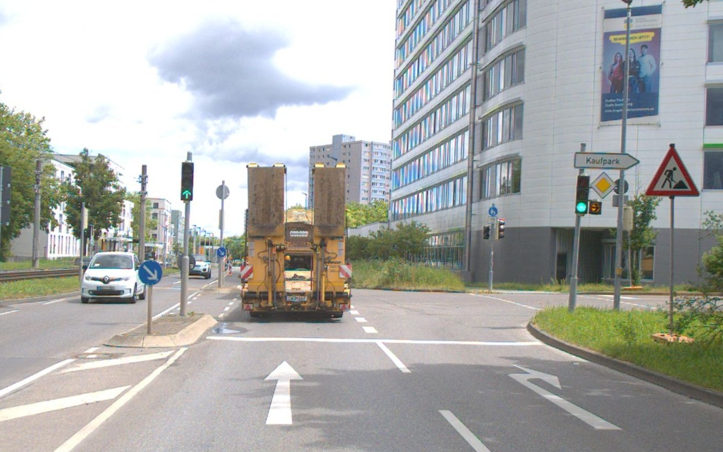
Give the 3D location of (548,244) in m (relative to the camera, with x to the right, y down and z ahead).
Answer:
(11.13, 1.04, 54.46)

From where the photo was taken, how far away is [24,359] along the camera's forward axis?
41.9 feet

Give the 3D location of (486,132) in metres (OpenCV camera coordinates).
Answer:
(8.62, -6.13, 63.07)

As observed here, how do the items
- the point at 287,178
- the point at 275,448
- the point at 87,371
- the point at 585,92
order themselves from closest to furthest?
the point at 275,448 → the point at 87,371 → the point at 287,178 → the point at 585,92

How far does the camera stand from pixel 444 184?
250 feet

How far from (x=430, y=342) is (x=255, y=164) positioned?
6.20 meters

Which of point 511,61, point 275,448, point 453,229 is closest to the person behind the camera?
point 275,448

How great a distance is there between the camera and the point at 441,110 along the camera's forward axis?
257 ft

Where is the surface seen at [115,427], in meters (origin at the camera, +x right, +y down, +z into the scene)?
(-2.18, 1.70, 7.91)

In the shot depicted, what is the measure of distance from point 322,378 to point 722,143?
4359 centimetres

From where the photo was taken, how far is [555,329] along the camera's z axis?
17.6 metres

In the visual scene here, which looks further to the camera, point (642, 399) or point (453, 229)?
point (453, 229)

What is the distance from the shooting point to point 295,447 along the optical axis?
7152 mm

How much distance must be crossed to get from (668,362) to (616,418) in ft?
11.0

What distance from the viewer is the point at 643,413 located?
30.7 ft

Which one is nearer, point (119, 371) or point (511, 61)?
point (119, 371)

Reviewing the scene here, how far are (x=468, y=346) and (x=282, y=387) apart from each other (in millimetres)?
5960

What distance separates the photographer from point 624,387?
11145mm

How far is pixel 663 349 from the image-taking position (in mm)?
12839

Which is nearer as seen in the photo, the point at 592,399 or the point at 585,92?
the point at 592,399

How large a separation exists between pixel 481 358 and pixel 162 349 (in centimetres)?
509

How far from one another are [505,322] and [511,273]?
3611 centimetres

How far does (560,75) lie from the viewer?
5446 centimetres
